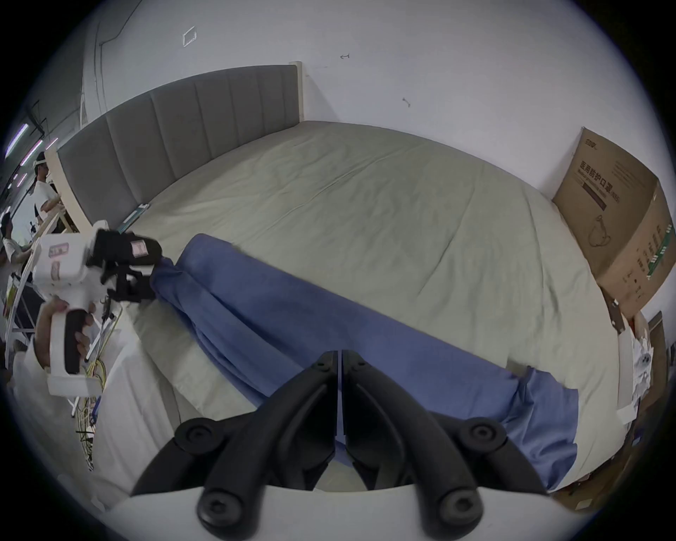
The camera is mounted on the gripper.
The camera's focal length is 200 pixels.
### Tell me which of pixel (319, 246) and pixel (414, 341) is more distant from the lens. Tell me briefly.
Pixel (319, 246) is more distant.

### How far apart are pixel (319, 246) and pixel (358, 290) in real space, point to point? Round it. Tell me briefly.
Somewhere around 9 cm.

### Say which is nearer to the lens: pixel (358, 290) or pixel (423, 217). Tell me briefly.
Pixel (358, 290), by the look of it.

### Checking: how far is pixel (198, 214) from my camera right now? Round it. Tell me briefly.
Maybe 35 cm.

